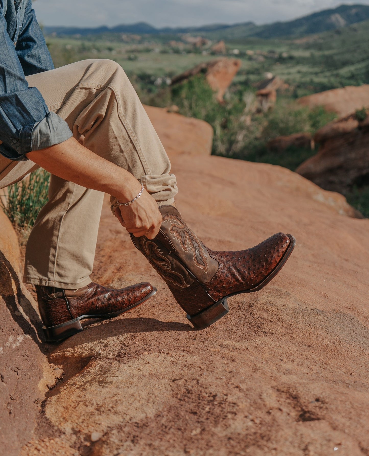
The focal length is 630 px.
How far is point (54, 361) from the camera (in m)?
1.390
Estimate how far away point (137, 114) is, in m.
1.315
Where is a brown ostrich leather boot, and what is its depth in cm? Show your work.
Location: (209, 266)
Endpoints: (135, 244), (274, 275)
Apparent span = sqrt((274 - 135)**2 + (275 - 244)**2) = 142 px
Actual span ~ 32.0 cm
Distance from the camera = focal length * actual span / apparent span = 630 * 32.0 / 142 = 142.0 cm
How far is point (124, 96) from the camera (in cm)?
130.7
